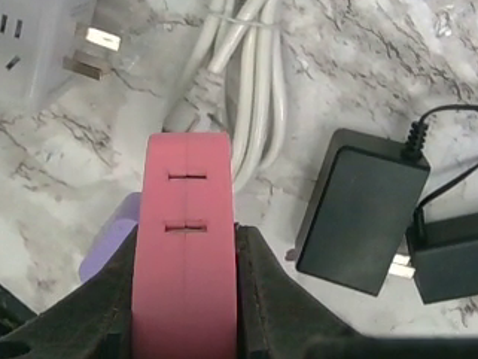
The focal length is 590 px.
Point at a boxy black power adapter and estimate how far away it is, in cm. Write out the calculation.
Location: (370, 182)
Opposite edges: (313, 194), (407, 227)
Size in the image = √((407 - 313)² + (227 - 194)²) = 100 px
Actual size ≈ 4.7 cm
Distance = focal length × actual size / size in the image = 590 × 4.7 / 100 = 27.7 cm
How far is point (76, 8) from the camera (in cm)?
24.5
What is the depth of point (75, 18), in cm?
24.8
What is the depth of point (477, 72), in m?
0.281
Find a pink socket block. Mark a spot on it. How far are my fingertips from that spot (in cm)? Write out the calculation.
Where the fingertips would meet: pixel (205, 237), depth ≈ 14.9 cm
Pink socket block: pixel (185, 267), depth ≈ 9.3 cm
Forward = object depth - fingertip depth = 9.3 - 14.9 = -5.6 cm
Right of the fingertips ≈ -0.1 cm
Down from the fingertips ≈ -0.2 cm
Straight-line distance = √(forward² + right² + down²) = √((-5.6)² + (-0.1)² + (-0.2)²) = 5.6 cm
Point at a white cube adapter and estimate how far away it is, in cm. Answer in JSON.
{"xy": [3, 26], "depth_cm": 23.2}
